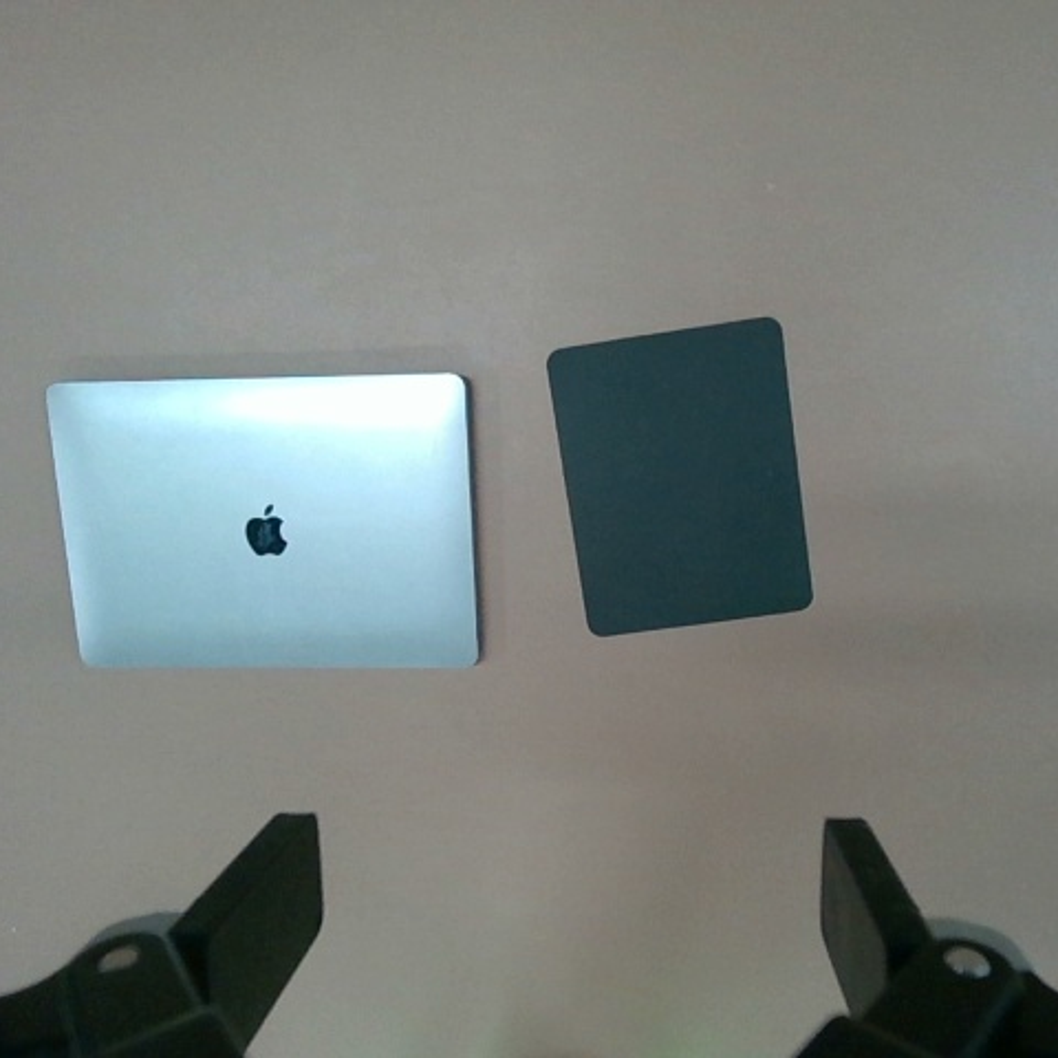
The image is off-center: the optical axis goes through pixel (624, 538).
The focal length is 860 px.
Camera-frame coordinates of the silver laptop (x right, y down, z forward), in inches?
(-10.3, -0.4, 24.3)
